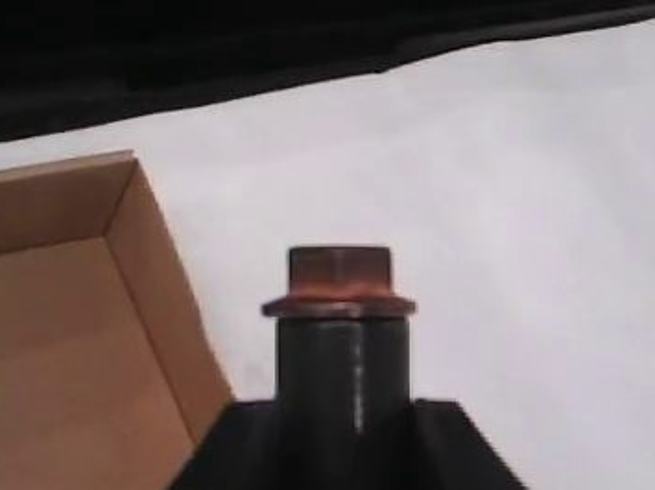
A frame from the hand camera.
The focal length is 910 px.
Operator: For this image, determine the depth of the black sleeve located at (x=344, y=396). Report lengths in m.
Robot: 0.109m.
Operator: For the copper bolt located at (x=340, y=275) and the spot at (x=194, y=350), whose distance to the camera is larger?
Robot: The spot at (x=194, y=350).
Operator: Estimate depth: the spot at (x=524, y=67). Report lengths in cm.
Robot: 50.5cm.
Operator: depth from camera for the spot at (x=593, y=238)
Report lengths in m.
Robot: 0.462m.
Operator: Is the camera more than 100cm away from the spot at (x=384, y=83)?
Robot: No.
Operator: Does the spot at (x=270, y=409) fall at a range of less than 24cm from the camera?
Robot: Yes.
